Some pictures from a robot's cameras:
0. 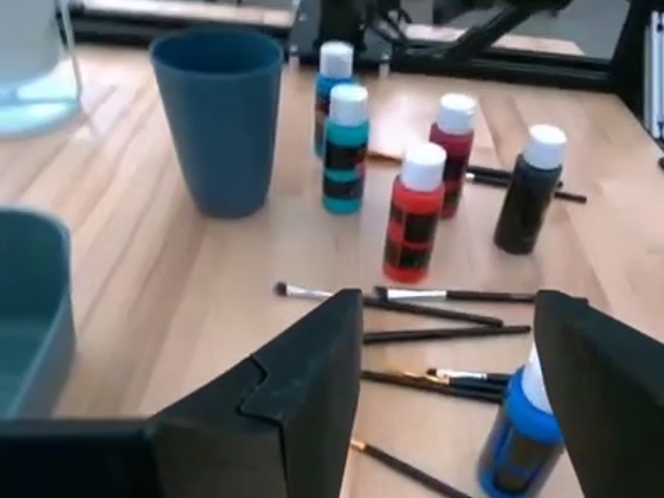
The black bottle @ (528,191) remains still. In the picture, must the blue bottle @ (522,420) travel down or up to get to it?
up
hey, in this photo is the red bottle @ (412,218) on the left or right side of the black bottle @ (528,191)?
left
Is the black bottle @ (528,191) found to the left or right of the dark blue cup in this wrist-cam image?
right
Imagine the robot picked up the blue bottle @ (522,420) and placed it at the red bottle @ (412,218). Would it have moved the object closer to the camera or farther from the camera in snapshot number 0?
farther
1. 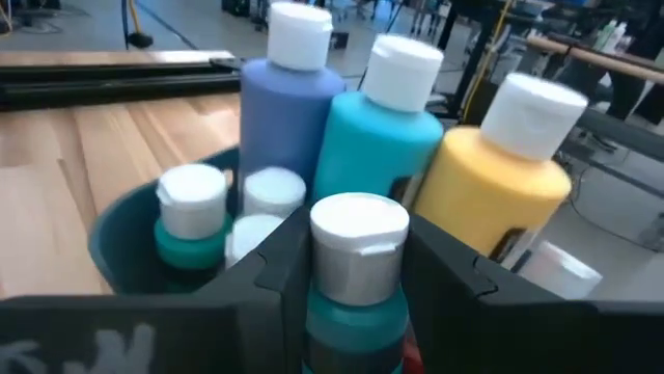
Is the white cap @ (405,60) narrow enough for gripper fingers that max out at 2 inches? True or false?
true
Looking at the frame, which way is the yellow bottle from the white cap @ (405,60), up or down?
down
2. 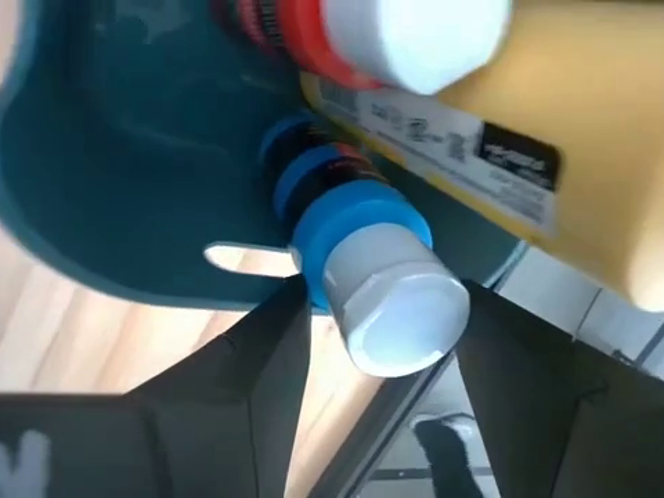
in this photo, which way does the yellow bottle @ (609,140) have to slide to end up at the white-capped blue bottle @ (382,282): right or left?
left
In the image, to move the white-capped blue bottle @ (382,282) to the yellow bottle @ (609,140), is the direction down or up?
up
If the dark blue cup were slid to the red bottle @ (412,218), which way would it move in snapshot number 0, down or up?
down
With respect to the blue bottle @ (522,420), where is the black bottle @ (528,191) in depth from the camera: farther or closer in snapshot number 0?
farther
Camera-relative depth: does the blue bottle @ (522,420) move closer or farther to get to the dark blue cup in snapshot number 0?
farther
